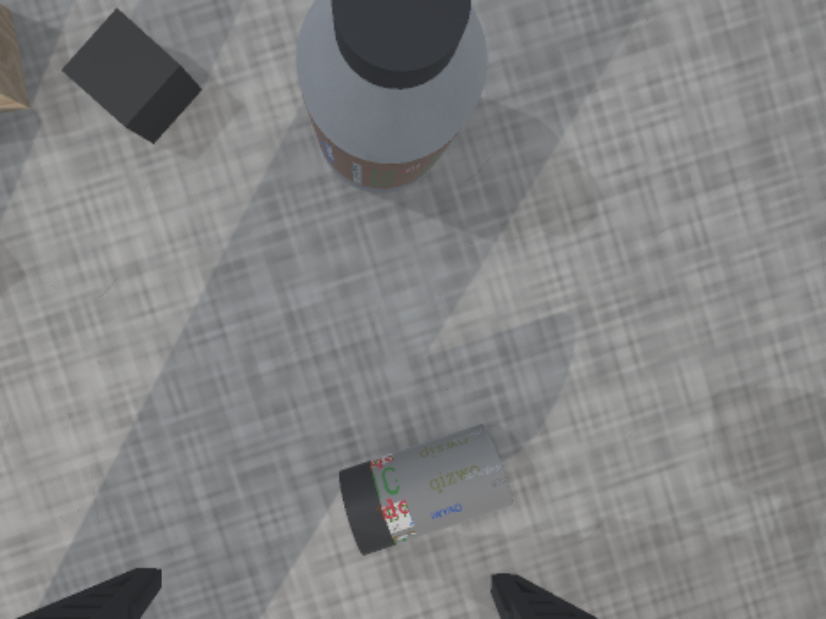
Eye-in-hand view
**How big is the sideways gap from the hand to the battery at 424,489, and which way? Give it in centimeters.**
right 3 cm

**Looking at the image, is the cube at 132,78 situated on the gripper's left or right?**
left

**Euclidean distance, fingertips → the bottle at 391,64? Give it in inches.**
5 in

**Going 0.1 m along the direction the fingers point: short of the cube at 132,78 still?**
no

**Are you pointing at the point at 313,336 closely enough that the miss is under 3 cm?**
no

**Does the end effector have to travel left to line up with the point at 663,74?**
no

